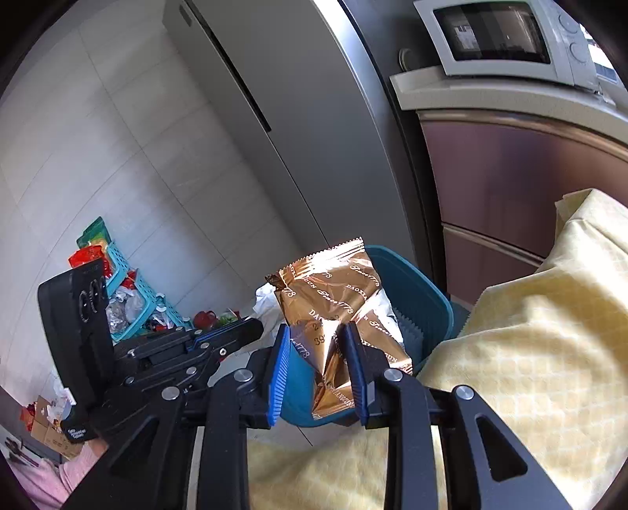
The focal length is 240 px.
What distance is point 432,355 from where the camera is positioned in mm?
164

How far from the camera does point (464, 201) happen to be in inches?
19.93

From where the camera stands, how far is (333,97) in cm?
46.0

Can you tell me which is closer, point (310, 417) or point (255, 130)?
point (310, 417)

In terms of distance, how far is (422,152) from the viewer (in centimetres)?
53.0

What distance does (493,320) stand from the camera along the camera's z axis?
136mm

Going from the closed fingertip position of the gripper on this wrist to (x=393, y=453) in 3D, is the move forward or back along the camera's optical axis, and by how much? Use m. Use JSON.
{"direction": "back", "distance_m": 0.078}

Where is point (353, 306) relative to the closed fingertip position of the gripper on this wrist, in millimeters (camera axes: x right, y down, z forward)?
(20, -17, 5)

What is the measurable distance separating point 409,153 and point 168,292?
1387mm

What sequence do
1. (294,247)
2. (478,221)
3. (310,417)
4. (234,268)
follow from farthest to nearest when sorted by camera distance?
(294,247) > (234,268) > (478,221) > (310,417)

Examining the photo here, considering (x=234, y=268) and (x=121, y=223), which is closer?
(x=121, y=223)

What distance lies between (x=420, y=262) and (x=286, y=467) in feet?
2.330

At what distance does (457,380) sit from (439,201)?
59.1cm

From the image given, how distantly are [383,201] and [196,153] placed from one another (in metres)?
1.021

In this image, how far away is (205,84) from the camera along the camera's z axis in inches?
32.25

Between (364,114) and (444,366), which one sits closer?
(444,366)

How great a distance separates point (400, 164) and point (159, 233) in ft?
3.964

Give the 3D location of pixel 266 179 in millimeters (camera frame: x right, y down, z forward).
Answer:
(-263, -489, 1195)

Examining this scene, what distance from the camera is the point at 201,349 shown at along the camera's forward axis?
145 mm

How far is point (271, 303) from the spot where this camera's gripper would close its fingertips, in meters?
0.074

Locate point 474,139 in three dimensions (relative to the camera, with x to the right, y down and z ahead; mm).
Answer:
(328, -275, 361)

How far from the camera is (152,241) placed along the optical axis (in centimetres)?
109.3

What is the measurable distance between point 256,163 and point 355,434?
4.133 feet

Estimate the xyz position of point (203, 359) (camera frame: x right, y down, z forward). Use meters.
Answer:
(-0.072, 0.056, 0.135)

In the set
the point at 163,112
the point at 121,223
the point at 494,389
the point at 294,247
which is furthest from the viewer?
the point at 294,247

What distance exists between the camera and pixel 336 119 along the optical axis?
51.5cm

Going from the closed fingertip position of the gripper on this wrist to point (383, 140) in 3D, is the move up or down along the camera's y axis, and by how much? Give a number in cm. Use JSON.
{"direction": "up", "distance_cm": 33.4}
